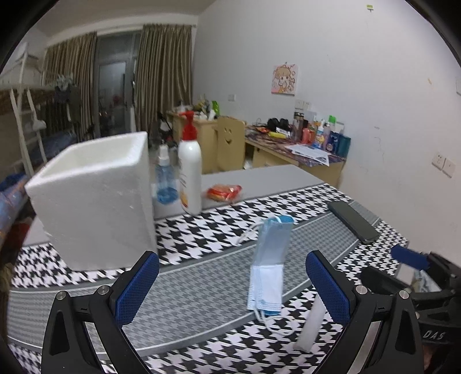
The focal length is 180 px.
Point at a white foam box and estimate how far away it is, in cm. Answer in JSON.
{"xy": [92, 199], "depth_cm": 15.2}
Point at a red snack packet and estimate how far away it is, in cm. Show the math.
Pixel: (219, 192)
Endpoints: (206, 192), (238, 193)
Span in pixels = √((238 - 206)² + (193 - 192)²) = 32 px
True span ≈ 7.2 cm
Depth = focal length · true span / span in pixels = 180 · 7.2 / 32 = 40.5 cm
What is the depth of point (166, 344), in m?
0.141
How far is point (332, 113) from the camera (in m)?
1.016
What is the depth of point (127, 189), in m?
0.167
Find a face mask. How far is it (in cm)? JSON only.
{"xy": [266, 274], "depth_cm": 23.3}
